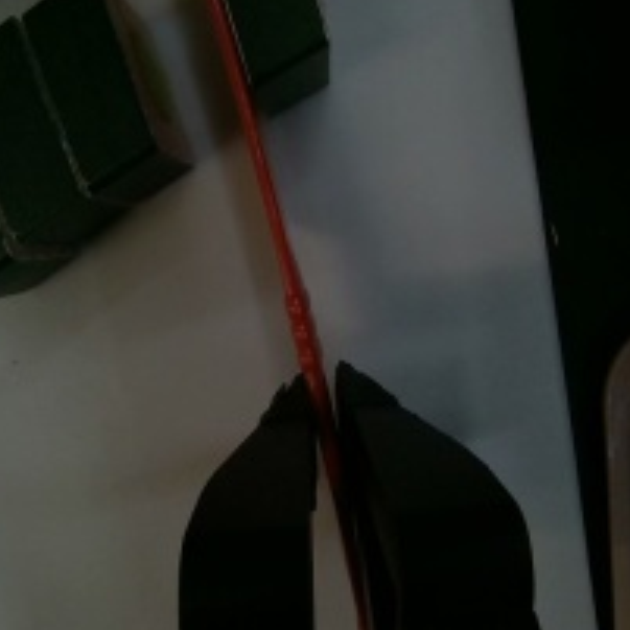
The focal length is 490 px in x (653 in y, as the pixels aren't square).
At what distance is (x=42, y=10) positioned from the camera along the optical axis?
0.118 m

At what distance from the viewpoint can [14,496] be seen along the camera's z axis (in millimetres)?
168

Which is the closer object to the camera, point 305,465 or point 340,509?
point 305,465

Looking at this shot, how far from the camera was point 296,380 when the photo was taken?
0.126 meters

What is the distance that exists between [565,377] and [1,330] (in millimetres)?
187

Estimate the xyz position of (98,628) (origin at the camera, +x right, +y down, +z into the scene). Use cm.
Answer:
(-7.8, 8.5, 17.2)

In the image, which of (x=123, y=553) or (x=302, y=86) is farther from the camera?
(x=123, y=553)

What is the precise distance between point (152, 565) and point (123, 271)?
0.254 feet

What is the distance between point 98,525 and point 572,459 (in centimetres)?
16.2

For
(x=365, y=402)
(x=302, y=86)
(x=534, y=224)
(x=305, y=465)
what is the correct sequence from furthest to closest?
(x=534, y=224)
(x=302, y=86)
(x=365, y=402)
(x=305, y=465)

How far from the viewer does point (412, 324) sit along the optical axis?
15.8 cm

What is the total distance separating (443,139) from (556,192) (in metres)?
0.037

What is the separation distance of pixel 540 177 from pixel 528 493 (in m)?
0.077

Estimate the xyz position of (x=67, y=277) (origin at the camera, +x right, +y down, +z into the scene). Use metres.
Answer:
(-0.082, -0.009, 0.160)

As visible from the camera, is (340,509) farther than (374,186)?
No

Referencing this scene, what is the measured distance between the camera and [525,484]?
0.529 ft

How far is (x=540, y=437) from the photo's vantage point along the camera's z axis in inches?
6.28

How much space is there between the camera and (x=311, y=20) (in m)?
0.111

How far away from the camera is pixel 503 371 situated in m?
0.158

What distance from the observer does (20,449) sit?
0.166 meters

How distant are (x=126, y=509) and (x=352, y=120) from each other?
123mm

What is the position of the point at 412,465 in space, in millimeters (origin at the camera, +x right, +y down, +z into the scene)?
(17, 20, 87)

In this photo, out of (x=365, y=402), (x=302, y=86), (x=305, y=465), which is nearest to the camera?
(x=305, y=465)
